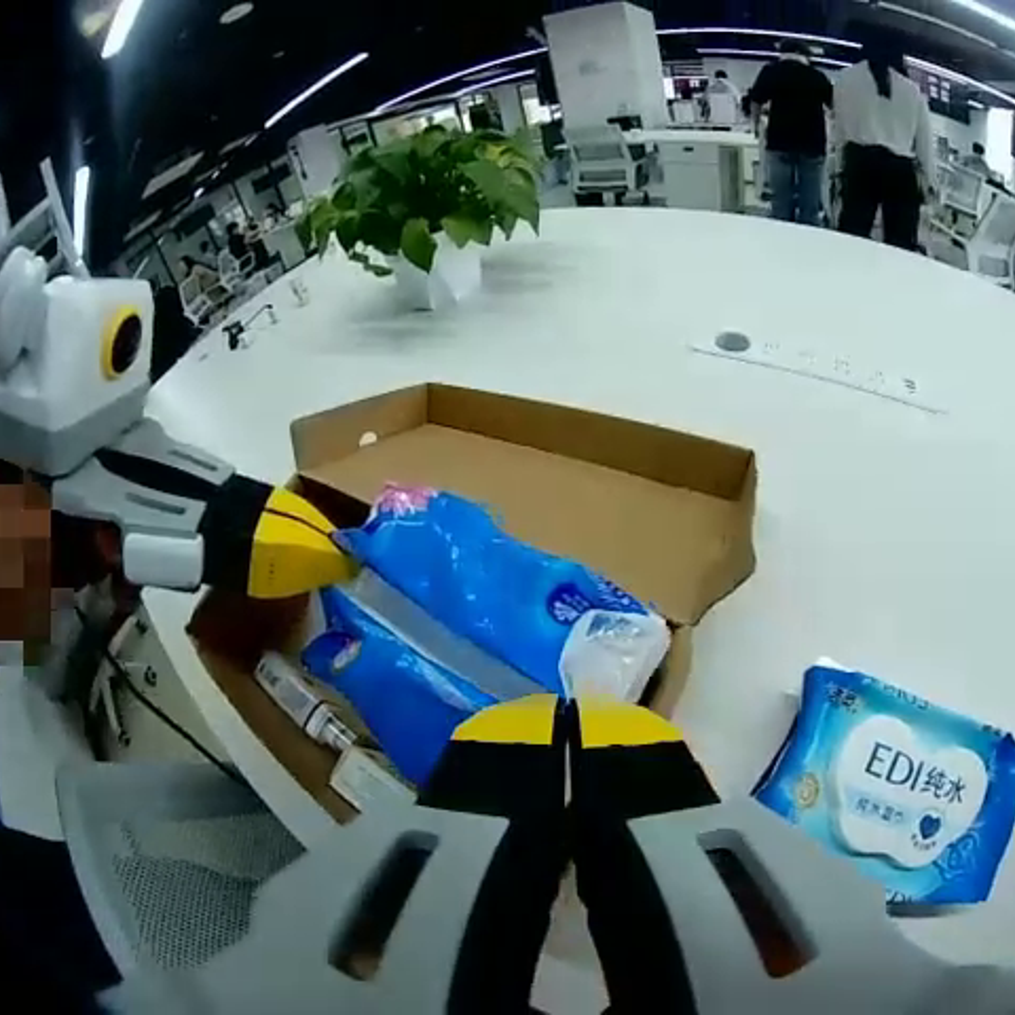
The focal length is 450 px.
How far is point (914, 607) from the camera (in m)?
0.234
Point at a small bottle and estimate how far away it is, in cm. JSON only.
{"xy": [280, 677], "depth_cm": 25.0}
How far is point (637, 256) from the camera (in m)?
0.659
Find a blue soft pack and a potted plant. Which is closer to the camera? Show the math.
Blue soft pack: pixel (495, 591), depth ≈ 13.6 cm
Potted plant: pixel (421, 199), depth ≈ 48.5 cm
Comparison: 13.6 < 48.5
Closer: blue soft pack
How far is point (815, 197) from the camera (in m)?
1.853
